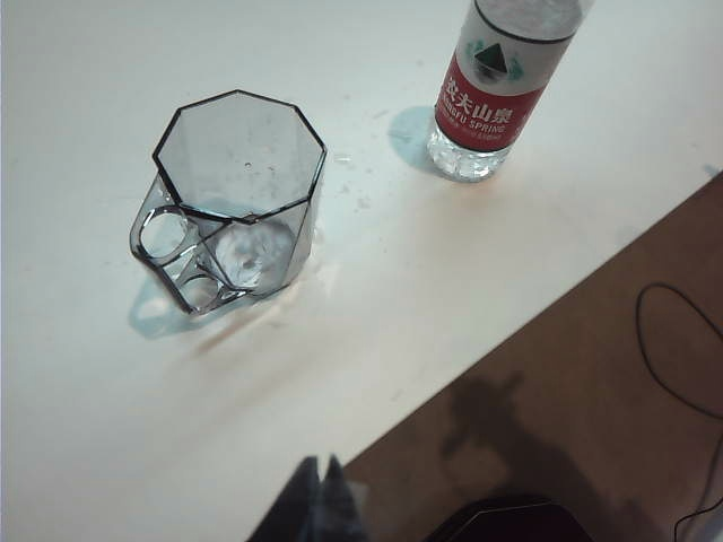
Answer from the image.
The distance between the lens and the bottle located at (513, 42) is 284 millimetres.
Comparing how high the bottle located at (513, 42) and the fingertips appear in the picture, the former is higher.
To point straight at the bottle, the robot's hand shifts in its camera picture up.
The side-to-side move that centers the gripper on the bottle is 85 millimetres right.
